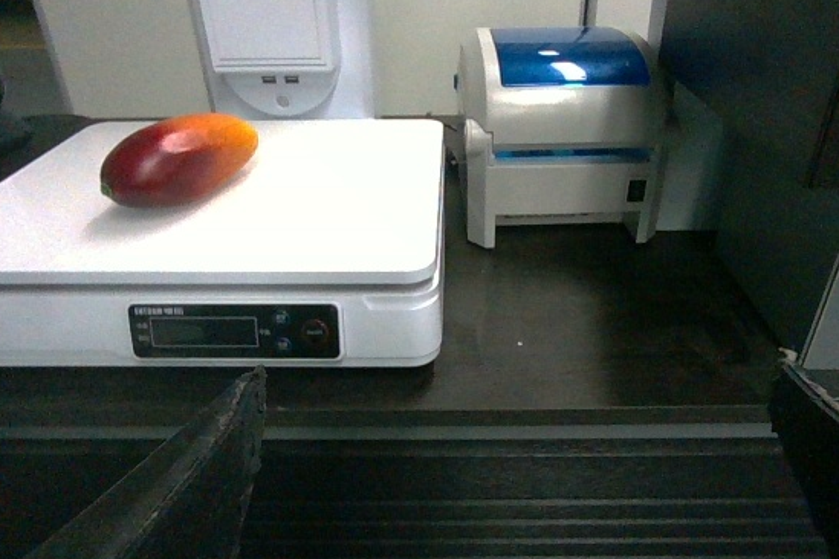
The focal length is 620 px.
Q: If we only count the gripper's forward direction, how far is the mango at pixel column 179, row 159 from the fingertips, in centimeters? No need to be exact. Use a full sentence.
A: Along where the gripper points, the separation between its tips and the mango at pixel column 179, row 159 is 31 centimeters.
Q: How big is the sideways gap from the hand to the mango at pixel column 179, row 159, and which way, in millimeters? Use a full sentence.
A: The lateral move that lines the hand up with the mango at pixel column 179, row 159 is 198 millimeters to the left.
